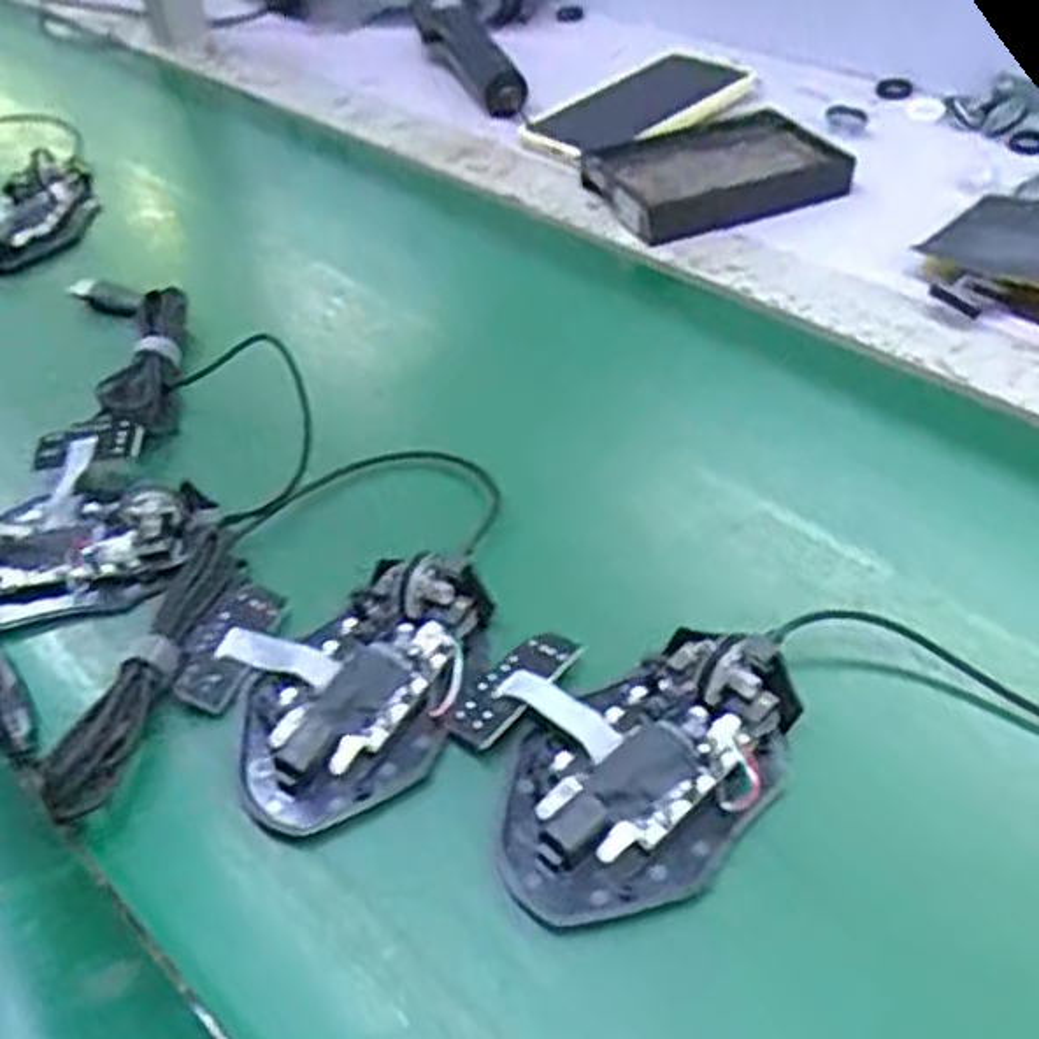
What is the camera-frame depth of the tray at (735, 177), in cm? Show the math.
Edges: (613, 213), (852, 155)
Physical size across the line of sight ≈ 14.6 cm
Size in the image = sqrt((852 - 613)^2 + (213 - 155)^2) = 246 px
Focal length ≈ 1080 px
Depth = focal length * physical size / size in the image = 1080 * 14.6 / 246 = 64.1 cm
